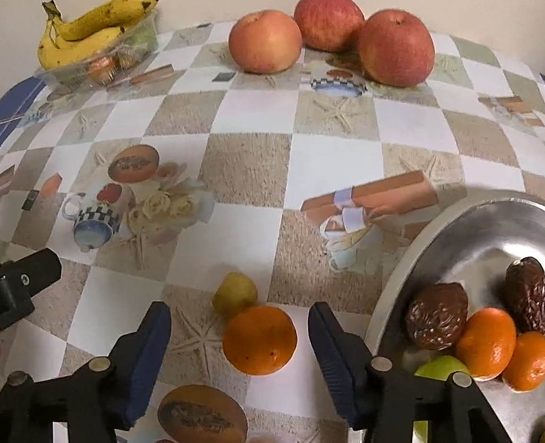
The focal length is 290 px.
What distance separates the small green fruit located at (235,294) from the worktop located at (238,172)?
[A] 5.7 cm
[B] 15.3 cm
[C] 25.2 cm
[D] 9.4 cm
[D] 9.4 cm
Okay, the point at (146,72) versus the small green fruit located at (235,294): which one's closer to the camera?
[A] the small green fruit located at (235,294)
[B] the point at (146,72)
[A] the small green fruit located at (235,294)
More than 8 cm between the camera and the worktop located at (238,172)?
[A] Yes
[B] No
[A] Yes
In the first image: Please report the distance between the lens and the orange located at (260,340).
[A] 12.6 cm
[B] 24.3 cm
[A] 12.6 cm
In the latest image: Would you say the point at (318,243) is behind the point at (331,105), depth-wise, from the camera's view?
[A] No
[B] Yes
[A] No
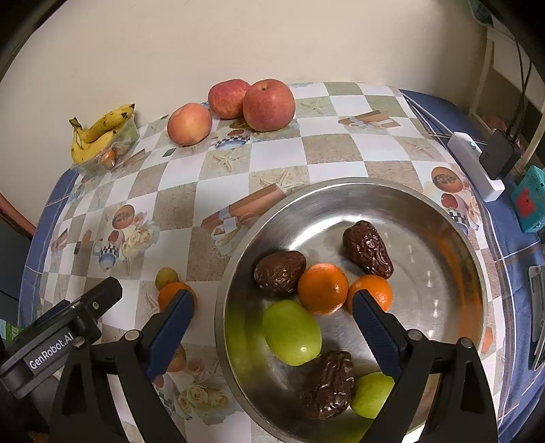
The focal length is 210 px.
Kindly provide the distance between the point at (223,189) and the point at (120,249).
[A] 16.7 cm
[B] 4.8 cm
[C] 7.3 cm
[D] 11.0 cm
[A] 16.7 cm
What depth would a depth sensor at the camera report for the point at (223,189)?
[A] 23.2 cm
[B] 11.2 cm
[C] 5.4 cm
[A] 23.2 cm
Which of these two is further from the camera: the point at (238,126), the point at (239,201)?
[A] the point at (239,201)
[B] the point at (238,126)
[B] the point at (238,126)
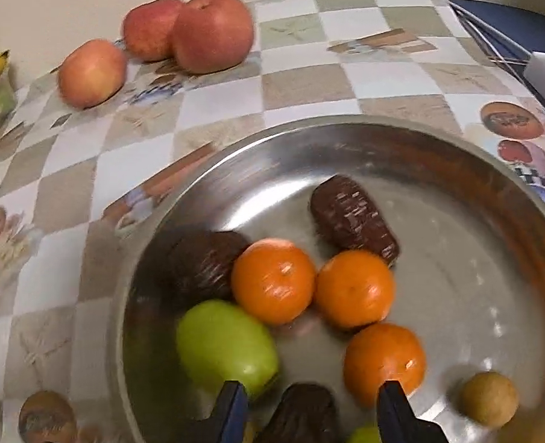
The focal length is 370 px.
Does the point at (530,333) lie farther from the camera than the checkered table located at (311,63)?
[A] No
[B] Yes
[A] No
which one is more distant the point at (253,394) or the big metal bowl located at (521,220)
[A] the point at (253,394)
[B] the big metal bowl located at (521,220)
[B] the big metal bowl located at (521,220)
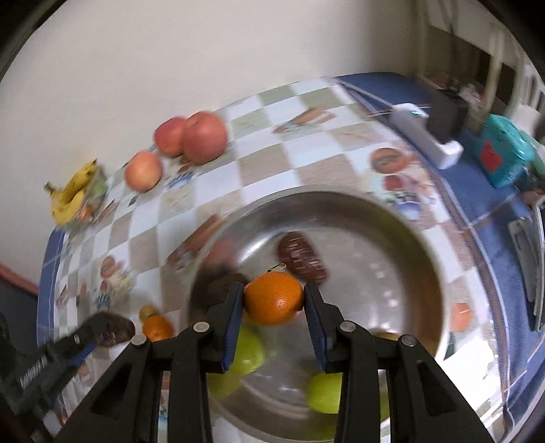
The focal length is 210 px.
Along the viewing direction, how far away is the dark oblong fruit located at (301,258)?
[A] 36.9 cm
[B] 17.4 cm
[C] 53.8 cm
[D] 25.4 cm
[B] 17.4 cm
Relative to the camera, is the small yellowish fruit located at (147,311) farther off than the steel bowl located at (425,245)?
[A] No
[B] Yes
[B] Yes
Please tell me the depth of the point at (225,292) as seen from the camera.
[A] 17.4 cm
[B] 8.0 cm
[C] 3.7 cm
[A] 17.4 cm
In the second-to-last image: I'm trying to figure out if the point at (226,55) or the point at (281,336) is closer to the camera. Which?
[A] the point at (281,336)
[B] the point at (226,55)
[A] the point at (281,336)
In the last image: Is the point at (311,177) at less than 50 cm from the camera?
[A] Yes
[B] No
[A] Yes
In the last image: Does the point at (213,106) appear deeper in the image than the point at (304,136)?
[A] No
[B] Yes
[B] Yes
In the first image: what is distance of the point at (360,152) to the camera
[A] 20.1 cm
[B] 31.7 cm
[A] 20.1 cm
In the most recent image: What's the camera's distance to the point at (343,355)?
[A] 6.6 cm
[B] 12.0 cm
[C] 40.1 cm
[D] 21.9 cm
[A] 6.6 cm
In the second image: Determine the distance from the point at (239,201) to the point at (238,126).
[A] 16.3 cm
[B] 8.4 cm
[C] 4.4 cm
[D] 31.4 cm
[A] 16.3 cm
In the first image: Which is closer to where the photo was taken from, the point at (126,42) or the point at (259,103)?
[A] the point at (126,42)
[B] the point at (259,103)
[B] the point at (259,103)
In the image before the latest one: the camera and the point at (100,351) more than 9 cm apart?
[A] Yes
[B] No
[A] Yes
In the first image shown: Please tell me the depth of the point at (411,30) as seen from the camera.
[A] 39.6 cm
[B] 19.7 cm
[B] 19.7 cm
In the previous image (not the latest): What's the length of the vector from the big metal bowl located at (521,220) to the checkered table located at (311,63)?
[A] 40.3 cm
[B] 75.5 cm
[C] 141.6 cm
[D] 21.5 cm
[D] 21.5 cm
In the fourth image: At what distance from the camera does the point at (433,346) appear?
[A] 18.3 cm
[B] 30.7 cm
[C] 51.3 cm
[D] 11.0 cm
[D] 11.0 cm
